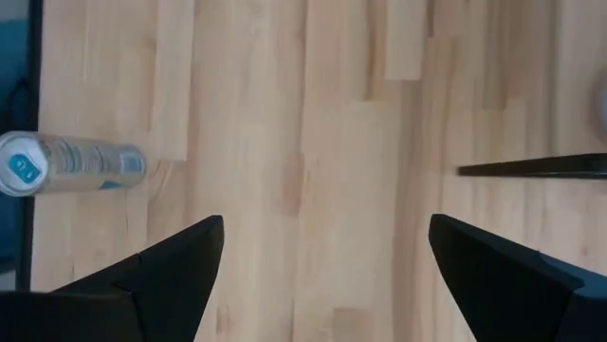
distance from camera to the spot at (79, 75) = 382 millimeters.
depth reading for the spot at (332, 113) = 362 millimeters.
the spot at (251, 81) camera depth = 369 millimeters.
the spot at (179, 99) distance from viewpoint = 374 millimeters.
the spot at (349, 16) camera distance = 362 millimeters.
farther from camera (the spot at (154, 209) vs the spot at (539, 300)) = The spot at (154, 209).
